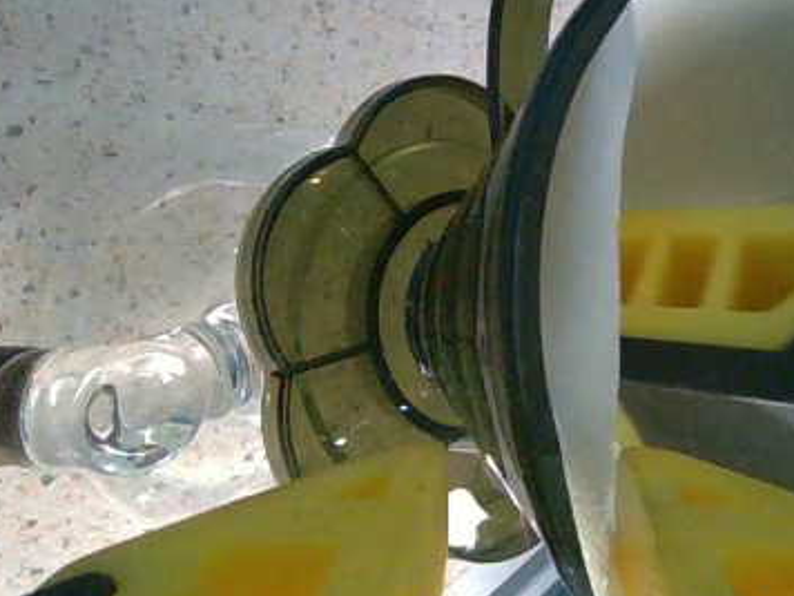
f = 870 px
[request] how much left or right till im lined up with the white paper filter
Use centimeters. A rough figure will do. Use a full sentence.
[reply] The arm's lateral step to align the jaws with the white paper filter is 3 centimeters to the right.
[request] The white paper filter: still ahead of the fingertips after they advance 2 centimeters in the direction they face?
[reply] yes
